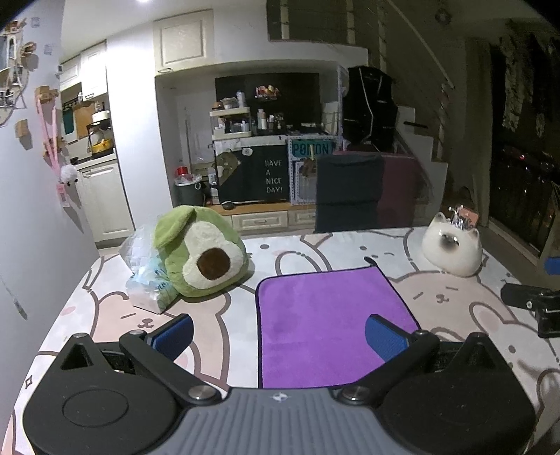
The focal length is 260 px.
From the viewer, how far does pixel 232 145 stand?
2.008m

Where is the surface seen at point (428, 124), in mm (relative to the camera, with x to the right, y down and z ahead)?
(1382, -1205, 1895)

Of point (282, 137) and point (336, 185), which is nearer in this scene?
point (336, 185)

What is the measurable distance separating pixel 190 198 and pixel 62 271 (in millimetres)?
1503

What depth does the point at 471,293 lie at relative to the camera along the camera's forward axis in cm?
48.4

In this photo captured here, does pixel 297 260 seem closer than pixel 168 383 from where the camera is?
No

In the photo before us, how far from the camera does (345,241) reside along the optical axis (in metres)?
0.704

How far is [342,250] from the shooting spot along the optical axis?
66.2 cm

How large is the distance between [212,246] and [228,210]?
5.919ft

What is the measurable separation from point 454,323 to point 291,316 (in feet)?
1.082

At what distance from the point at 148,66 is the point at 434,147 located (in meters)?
2.610

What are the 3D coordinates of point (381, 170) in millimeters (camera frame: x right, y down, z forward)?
(551, -459, 1279)

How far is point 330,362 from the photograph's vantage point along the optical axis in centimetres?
38.0

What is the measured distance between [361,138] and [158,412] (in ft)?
7.270

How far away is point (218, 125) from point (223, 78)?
0.524m

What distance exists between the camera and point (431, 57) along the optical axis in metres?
1.535

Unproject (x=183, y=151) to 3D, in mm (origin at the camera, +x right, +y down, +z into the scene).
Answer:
(-906, -992, 2233)

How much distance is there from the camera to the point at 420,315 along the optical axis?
454 millimetres

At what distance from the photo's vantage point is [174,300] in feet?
1.707

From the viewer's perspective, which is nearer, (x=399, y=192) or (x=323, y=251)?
(x=323, y=251)

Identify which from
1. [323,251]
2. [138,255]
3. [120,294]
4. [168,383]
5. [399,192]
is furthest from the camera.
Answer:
[399,192]

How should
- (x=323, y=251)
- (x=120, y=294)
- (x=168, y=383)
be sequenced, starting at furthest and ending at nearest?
(x=323, y=251) > (x=120, y=294) > (x=168, y=383)

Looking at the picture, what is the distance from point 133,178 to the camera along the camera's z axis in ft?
6.356
